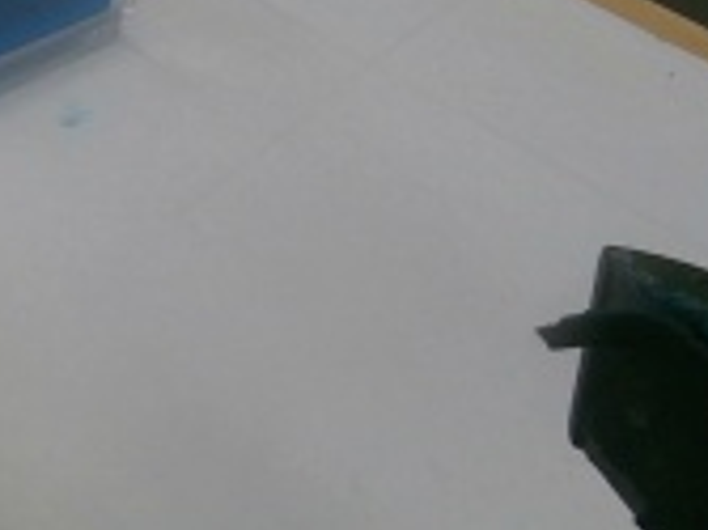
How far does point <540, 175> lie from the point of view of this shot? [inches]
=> 13.0
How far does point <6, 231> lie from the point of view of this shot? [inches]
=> 8.7
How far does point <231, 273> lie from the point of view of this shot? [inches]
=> 9.4
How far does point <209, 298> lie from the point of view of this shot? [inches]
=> 9.1
